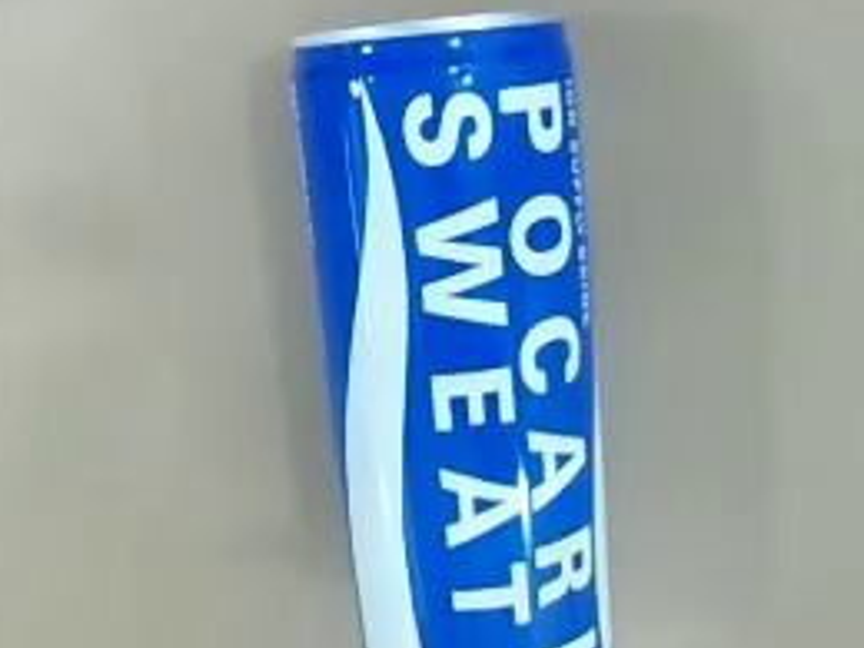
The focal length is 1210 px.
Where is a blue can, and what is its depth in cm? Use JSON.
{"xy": [436, 124], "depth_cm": 19.6}
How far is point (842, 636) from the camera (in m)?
0.27
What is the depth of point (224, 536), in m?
0.28
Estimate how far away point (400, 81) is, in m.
0.20
